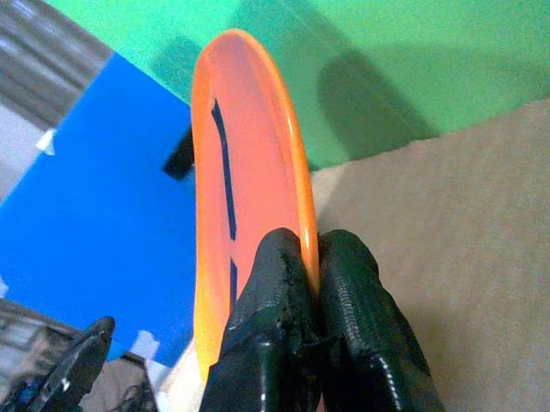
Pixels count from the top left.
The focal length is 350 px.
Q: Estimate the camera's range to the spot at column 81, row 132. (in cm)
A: 45.8
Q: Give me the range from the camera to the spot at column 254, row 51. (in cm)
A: 12.4
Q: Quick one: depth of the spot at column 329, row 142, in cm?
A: 38.7
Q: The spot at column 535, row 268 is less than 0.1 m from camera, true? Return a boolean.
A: False
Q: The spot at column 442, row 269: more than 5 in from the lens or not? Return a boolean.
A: True
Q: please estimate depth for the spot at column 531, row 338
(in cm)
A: 15.4
